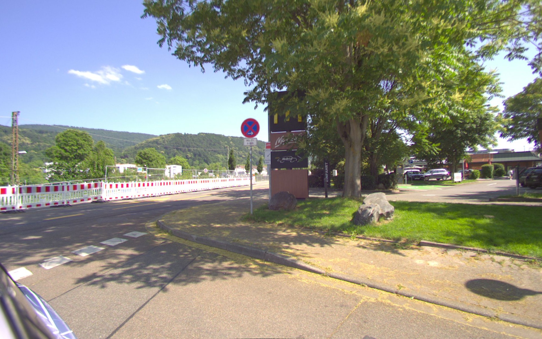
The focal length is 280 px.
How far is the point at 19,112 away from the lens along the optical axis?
35.3 metres

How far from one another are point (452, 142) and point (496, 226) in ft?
100

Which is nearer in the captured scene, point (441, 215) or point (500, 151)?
point (441, 215)

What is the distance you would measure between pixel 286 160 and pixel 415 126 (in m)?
16.7

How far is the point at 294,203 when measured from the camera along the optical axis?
351 inches

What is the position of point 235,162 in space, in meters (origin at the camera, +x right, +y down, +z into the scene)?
(-5.77, -1.16, 51.73)

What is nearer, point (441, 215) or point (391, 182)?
point (441, 215)

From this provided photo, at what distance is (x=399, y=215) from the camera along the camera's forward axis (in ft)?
22.5

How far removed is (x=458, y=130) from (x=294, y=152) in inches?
1020

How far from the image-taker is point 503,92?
1003 cm

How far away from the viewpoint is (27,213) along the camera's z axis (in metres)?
10.6

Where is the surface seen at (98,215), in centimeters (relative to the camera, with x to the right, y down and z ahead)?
(-602, 165, 1010)

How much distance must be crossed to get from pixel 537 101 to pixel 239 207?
52300 millimetres

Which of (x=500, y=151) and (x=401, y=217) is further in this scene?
(x=500, y=151)

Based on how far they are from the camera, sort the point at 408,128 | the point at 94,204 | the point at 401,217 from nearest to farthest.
the point at 401,217
the point at 94,204
the point at 408,128

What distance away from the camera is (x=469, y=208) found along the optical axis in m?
7.49

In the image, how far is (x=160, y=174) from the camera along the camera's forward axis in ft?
139

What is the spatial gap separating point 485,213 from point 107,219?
10.7 m

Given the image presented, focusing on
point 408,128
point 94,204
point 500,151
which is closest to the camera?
point 94,204

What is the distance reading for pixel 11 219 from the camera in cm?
921

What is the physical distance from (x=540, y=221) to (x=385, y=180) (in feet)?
47.9

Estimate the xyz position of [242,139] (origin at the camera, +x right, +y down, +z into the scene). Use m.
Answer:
(-0.72, -0.82, 8.15)

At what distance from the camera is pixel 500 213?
262 inches
